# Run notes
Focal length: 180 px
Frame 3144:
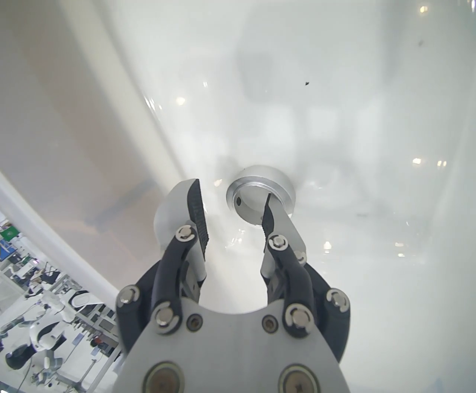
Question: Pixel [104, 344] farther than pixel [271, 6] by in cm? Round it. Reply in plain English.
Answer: The depth gap between pixel [271, 6] and the farther pixel [104, 344] is 324 centimeters.

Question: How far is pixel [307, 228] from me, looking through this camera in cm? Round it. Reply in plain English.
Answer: The depth at pixel [307, 228] is 14 centimeters.

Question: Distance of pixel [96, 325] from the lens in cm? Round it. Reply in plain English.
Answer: The range from the camera to pixel [96, 325] is 297 centimeters.

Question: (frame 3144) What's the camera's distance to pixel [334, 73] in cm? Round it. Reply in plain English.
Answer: Measured from the camera, pixel [334, 73] is 8 centimeters away.

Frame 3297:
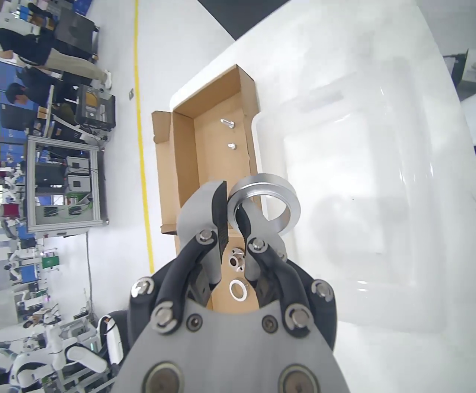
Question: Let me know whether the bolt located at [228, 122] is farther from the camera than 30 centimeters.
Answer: yes

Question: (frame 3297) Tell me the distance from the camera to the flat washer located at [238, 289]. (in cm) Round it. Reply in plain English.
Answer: The picture puts the flat washer located at [238, 289] at a depth of 42 centimeters.

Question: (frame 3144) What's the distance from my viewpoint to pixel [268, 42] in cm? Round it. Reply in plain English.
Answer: The camera is separated from pixel [268, 42] by 8 centimeters.

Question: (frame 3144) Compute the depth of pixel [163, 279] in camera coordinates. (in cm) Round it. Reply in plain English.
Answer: The camera sees pixel [163, 279] at a depth of 7 centimeters.

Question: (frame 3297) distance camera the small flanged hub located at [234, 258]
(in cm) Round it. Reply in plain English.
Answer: The distance from the camera to the small flanged hub located at [234, 258] comes out to 40 centimeters.

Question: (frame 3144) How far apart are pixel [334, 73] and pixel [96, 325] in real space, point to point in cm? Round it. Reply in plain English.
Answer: Measured in 3D, the distance from pixel [334, 73] to pixel [96, 325] is 445 centimeters.

